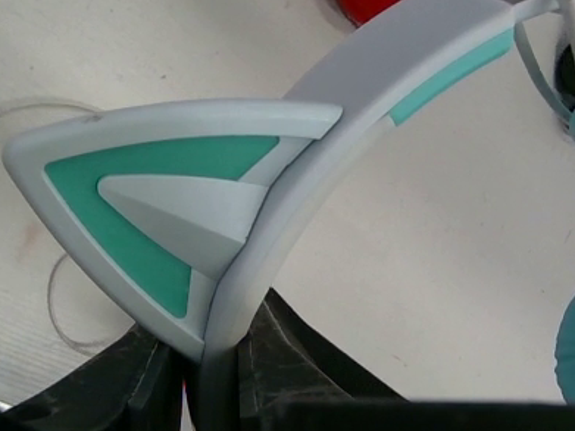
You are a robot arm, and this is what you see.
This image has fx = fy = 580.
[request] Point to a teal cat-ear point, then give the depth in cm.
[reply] (161,194), 9.1cm
